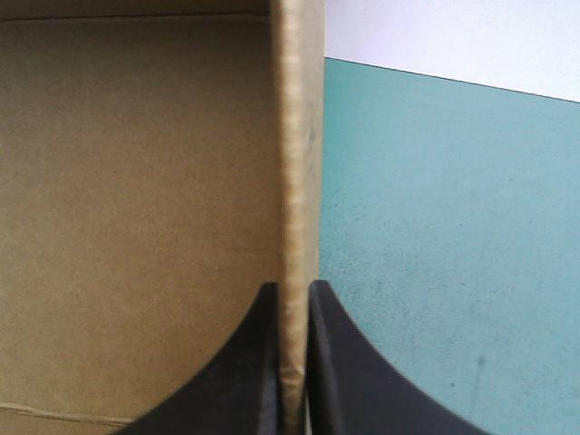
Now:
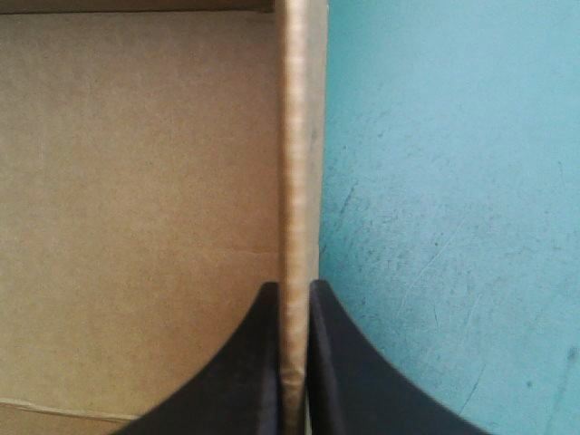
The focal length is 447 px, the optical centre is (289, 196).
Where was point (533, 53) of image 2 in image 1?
[438, 151]
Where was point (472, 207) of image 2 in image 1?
[402, 256]
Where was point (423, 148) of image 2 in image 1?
[366, 214]
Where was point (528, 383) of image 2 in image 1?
[448, 383]
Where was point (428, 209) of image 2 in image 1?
[371, 258]
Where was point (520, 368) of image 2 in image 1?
[442, 371]
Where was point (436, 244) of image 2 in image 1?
[378, 282]
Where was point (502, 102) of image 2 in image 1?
[419, 184]
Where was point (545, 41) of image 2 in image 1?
[446, 144]
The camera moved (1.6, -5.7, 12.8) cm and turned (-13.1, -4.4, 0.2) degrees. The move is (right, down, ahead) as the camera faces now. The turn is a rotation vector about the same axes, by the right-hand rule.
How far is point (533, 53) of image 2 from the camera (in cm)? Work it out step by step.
Match in image 1: (438, 151)
Lens distortion: small
Corrected for the turn = (438, 151) rotated by (13.1, 4.4, -0.2) degrees = (486, 40)
Disparity in x = 486 - 533 = -47 px
Pixels from centre = 486 - 289 = 197 px
Depth = (focal length · move right - pixels from centre · move ahead) / disparity = (447 · 1.6 - 197 · 12.8) / (-47) = (715.2 - 2521.6) / (-47) = -1806.4 / (-47) = 38.4 cm
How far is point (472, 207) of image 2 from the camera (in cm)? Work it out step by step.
Match in image 1: (402, 256)
Lens distortion: small
Corrected for the turn = (402, 256) rotated by (13.1, 4.4, -0.2) degrees = (439, 153)
Disparity in y = 153 - 207 = -54 px
Pixels from centre = 153 - 196 = -43 px
Depth = (focal length · move down - pixels from centre · move ahead) / disparity = (447 · (-5.7) - (-43) · 12.8) / (-54) = (-2547.9 - (-550.4)) / (-54) = -1997.5 / (-54) = 37.0 cm
